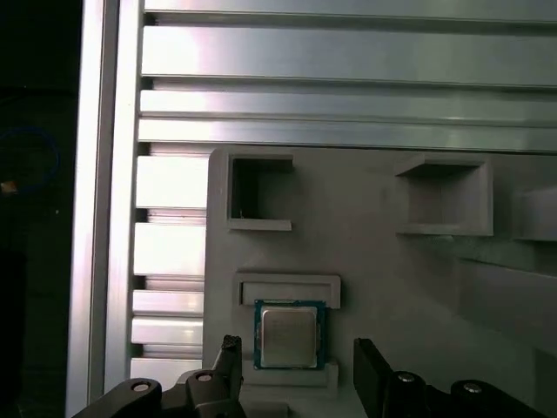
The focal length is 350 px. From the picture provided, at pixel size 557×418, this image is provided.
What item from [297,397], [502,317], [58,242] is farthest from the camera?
[58,242]

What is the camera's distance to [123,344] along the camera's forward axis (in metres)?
0.202

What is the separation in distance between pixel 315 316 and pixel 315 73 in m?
0.141

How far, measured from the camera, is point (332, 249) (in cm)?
19.7

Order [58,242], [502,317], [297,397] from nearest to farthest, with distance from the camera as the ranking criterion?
[502,317]
[297,397]
[58,242]

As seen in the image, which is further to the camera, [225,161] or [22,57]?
[22,57]

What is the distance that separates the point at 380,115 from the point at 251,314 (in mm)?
140

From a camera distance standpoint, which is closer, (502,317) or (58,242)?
(502,317)

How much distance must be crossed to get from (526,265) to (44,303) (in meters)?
1.236

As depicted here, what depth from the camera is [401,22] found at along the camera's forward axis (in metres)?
0.210

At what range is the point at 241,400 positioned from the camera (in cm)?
19.2

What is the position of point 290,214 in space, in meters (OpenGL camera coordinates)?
(0.006, -0.001, -0.198)

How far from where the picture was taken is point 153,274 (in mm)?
204

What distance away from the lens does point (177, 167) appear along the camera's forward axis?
0.674 ft

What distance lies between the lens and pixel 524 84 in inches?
8.16

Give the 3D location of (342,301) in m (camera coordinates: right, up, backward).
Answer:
(0.036, -0.050, -0.196)

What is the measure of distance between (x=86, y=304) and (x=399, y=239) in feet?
0.615

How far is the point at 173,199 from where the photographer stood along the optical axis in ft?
0.673

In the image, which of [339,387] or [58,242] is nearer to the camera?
[339,387]

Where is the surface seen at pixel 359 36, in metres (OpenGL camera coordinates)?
(0.049, 0.108, -0.208)

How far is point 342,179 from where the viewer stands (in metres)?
0.199

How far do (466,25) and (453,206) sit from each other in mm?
117

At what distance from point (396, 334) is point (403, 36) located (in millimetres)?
178
